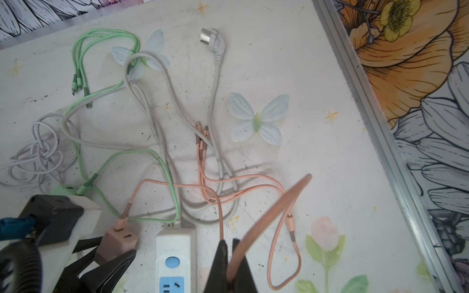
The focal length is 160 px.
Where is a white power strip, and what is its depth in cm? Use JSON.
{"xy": [175, 266], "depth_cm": 22.5}
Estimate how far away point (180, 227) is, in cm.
24.6
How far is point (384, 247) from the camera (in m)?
0.242
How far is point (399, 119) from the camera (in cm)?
29.2
